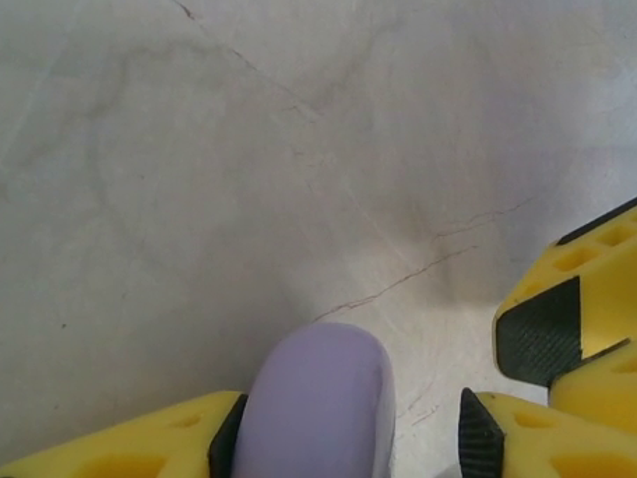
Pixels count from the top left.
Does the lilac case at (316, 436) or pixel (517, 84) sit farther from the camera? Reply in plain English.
Given the lilac case at (316, 436) and pixel (517, 84), the farther one from the lens is pixel (517, 84).
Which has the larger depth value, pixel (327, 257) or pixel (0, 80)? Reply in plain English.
Of the pair pixel (327, 257) and pixel (0, 80), the one farther out is pixel (327, 257).
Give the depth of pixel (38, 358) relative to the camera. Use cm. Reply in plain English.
The depth of pixel (38, 358) is 8 centimeters.
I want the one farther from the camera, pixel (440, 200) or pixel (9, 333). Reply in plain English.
In this photo, of pixel (440, 200) and pixel (9, 333), the more distant one is pixel (440, 200).
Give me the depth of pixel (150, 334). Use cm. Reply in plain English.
The camera is separated from pixel (150, 334) by 9 centimeters.
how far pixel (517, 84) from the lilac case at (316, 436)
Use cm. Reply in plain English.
A string stretched from pixel (517, 84) to the lilac case at (316, 436) would measure 14 centimeters.
